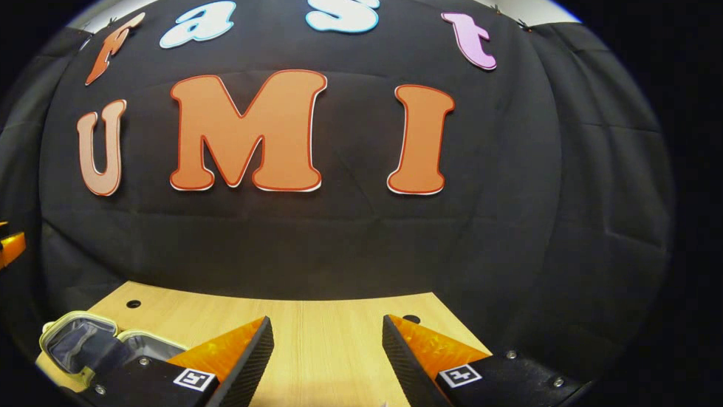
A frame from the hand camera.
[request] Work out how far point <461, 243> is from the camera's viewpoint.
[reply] Its depth is about 0.667 m.
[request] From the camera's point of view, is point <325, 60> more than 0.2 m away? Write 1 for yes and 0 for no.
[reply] 1
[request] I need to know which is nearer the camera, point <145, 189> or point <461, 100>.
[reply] It looks like point <145, 189> is nearer.
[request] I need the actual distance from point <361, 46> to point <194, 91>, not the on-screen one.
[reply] approx 0.396 m
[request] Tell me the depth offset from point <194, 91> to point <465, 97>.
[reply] 0.164 m more distance.
